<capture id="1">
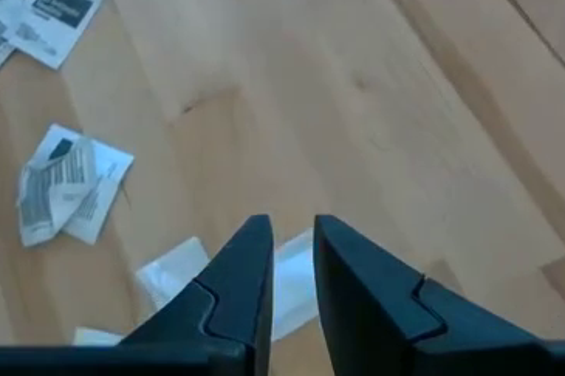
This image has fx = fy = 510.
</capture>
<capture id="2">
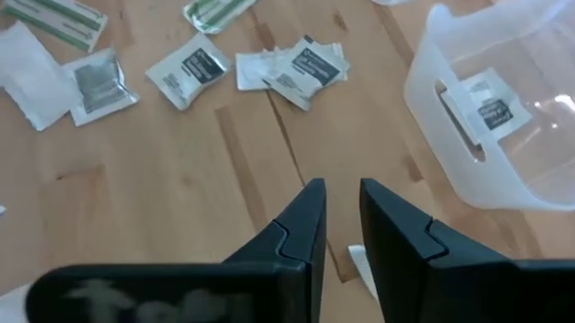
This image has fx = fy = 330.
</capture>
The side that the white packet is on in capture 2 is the left.
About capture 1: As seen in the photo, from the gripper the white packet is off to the left.
